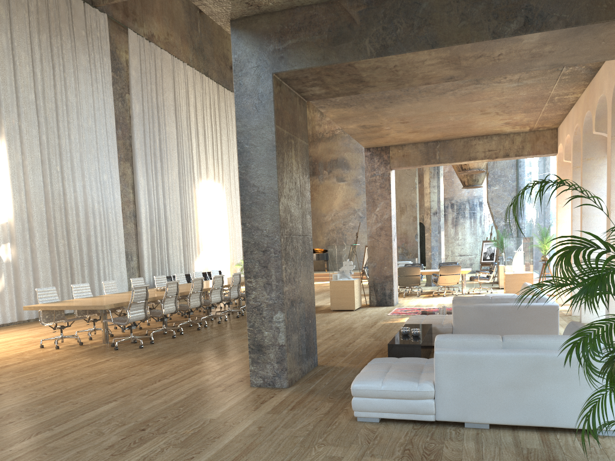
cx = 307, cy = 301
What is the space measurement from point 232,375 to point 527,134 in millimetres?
9048

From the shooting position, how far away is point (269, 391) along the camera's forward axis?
5.56 m

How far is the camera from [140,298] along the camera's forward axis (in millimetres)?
8654

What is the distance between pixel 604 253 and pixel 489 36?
2677mm

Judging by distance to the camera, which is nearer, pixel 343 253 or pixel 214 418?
pixel 214 418

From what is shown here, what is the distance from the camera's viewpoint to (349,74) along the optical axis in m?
5.49

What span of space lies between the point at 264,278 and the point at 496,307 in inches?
134

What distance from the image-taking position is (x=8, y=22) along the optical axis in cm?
1239

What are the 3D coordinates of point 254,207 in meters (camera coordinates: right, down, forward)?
(-0.56, -0.99, 5.56)

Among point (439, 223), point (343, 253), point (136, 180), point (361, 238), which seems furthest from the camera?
point (343, 253)

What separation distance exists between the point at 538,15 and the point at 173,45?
58.5ft

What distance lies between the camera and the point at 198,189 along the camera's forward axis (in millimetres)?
20706

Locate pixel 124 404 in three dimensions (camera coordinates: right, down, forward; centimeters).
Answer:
(-185, 103, 533)

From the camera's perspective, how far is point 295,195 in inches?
235

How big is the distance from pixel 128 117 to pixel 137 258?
448 centimetres

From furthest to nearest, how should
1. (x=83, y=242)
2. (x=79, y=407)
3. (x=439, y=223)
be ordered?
(x=439, y=223) > (x=83, y=242) > (x=79, y=407)

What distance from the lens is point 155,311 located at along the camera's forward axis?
975cm

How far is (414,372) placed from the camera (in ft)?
15.1

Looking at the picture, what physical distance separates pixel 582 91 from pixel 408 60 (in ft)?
16.6

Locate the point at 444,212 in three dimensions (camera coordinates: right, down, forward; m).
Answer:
(6.57, -4.26, 25.25)

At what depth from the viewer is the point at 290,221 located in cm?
579

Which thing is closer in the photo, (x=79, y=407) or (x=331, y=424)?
(x=331, y=424)

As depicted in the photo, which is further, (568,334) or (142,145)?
(142,145)
